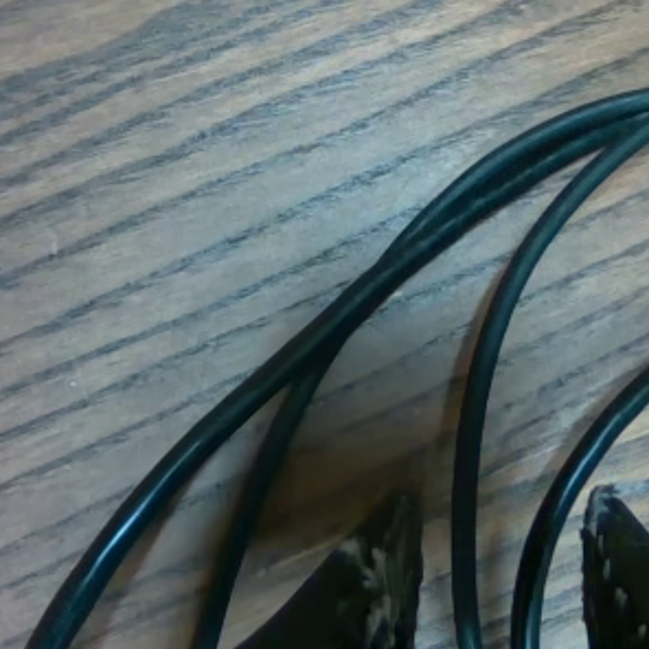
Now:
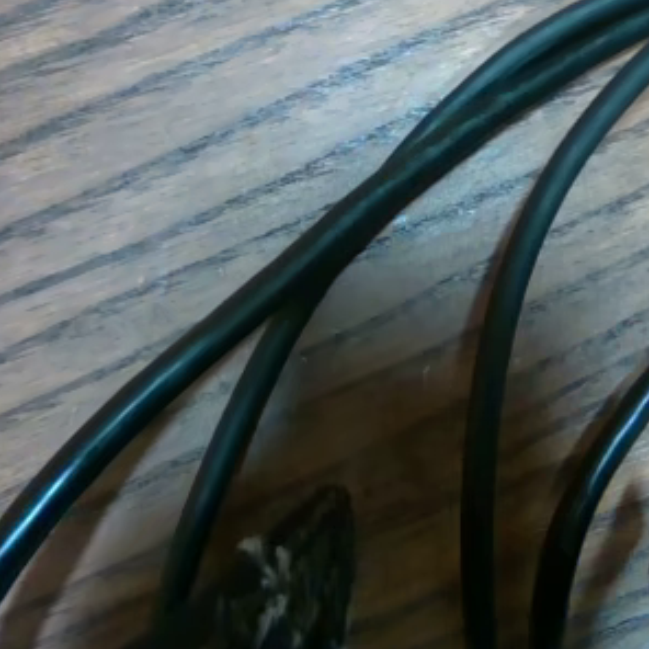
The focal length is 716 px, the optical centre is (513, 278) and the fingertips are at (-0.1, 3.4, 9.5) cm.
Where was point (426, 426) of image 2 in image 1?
[416, 454]
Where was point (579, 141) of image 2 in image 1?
[541, 235]
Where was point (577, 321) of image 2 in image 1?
[534, 372]
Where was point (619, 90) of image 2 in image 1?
[570, 196]
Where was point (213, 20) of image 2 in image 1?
[254, 141]
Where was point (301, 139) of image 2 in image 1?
[321, 232]
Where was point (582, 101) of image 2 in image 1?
[538, 203]
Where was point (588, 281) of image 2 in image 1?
[542, 341]
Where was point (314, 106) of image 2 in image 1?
[331, 206]
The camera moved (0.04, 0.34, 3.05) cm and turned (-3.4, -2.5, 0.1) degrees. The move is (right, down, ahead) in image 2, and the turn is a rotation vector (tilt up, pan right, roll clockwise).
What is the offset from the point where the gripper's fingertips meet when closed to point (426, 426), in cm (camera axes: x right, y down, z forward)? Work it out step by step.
Same point in image 1: (416, 454)
Lens distortion: small
With the camera's turn undone = (416, 454) rotated by (3.4, 2.5, -0.1) degrees = (449, 409)
Parallax in x = 449 - 426 = 23 px
Pixels from centre = 449 - 513 = -64 px
Depth = (focal length * move right - pixels from centre * move ahead) / parallax = (716 * 0.04 - (-64) * 3.05) / 23 = (28.64 - (-195.2)) / 23 = 223.84 / 23 = 9.7 cm
Right of the camera = (x - centre x) * depth / focal length = (426 - 513) * 9.7 / 716 = -1.2 cm
Down from the camera = (y - centre y) * depth / focal length = (426 - 278) * 9.7 / 716 = 2.0 cm
From the fingertips = (right, down, depth) - fingertips = (-1.2, 2.0, 9.7) - (-0.1, 3.4, 9.5) = (-1.1, -1.4, 0.2) cm
Would the fingertips close on that exact spot? maybe
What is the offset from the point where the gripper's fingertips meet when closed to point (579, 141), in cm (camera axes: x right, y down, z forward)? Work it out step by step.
Same point in image 1: (541, 235)
Lens distortion: small
With the camera's turn undone = (541, 235) rotated by (3.4, 2.5, -0.1) degrees = (572, 192)
Parallax in y = 192 - 141 = 51 px
Pixels from centre = 192 - 278 = -86 px
Depth = (focal length * move down - pixels from centre * move ahead) / parallax = (716 * 0.34 - (-86) * 3.05) / 51 = (243.44 - (-262.3)) / 51 = 505.74 / 51 = 9.9 cm
Right of the camera = (x - centre x) * depth / focal length = (579 - 513) * 9.9 / 716 = 0.9 cm
Down from the camera = (y - centre y) * depth / focal length = (141 - 278) * 9.9 / 716 = -1.9 cm
From the fingertips = (right, down, depth) - fingertips = (0.9, -1.9, 9.9) - (-0.1, 3.4, 9.5) = (1.0, -5.3, 0.4) cm
Would the fingertips close on that exact spot? no
